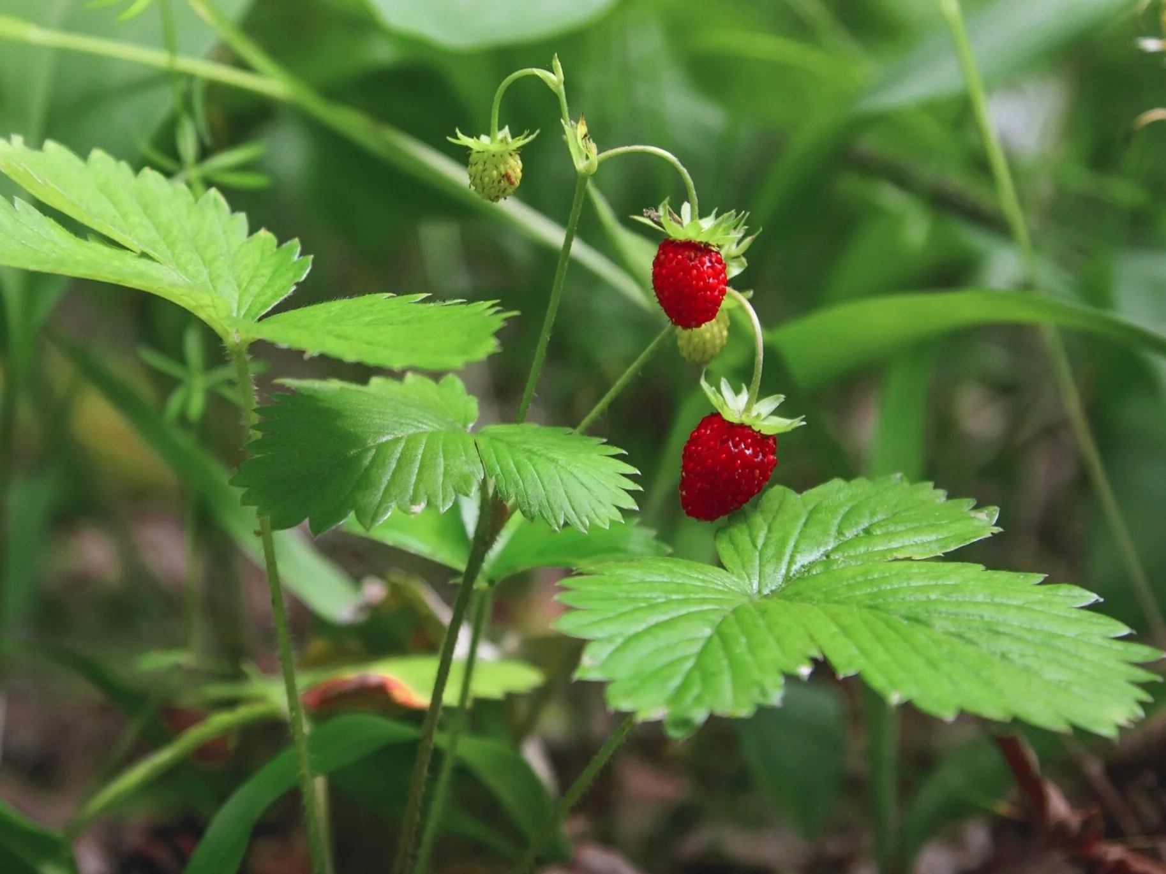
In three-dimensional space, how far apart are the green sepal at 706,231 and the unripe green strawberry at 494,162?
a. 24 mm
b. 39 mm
a. 24 mm
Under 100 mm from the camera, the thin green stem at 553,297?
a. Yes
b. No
b. No
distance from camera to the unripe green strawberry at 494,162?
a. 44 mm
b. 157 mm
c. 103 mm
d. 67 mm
b. 157 mm
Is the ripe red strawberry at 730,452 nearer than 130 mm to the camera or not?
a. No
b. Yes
a. No
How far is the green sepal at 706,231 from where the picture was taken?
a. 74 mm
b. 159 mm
b. 159 mm
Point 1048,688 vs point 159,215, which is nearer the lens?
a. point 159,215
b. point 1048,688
b. point 1048,688
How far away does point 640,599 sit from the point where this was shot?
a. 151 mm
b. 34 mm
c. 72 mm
a. 151 mm
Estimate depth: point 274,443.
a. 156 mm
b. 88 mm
a. 156 mm
